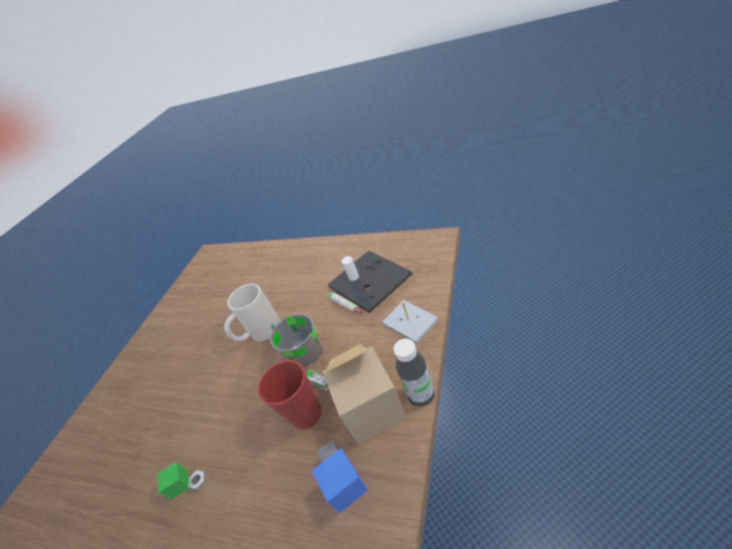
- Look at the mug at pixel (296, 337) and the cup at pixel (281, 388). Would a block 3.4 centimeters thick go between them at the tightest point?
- Yep
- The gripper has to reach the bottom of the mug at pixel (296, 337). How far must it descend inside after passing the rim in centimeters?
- 6.2 centimeters
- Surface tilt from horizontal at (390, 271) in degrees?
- 0°
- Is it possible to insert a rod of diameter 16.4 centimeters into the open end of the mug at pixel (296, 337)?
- Nope
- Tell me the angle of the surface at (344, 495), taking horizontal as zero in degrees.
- 89°
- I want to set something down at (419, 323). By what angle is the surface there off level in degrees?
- 1°
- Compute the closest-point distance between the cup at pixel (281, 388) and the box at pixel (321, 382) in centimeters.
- 2.2 centimeters
